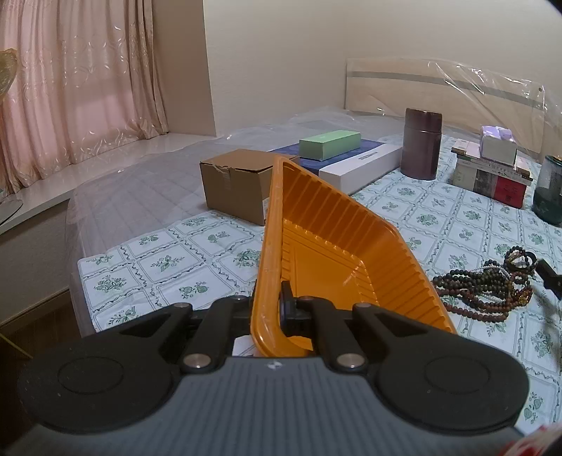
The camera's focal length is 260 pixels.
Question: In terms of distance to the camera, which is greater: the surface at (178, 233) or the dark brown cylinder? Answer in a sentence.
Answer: The farther one is the dark brown cylinder.

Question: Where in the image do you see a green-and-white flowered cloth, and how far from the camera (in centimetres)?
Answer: (218, 241), 42.4 centimetres

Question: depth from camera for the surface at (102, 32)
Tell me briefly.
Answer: About 110.7 centimetres.

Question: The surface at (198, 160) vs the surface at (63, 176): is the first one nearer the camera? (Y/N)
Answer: Y

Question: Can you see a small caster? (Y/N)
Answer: N

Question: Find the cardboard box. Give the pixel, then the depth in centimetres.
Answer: (235, 182), 46.1 centimetres

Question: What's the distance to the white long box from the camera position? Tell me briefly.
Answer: Somewhere near 56.4 centimetres.

